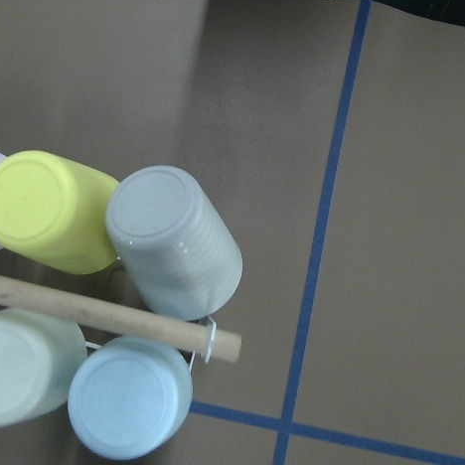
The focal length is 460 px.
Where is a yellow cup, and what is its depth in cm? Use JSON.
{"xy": [43, 201], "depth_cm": 24.8}
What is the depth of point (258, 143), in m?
0.424
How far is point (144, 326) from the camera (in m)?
0.226
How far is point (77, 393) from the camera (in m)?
0.236
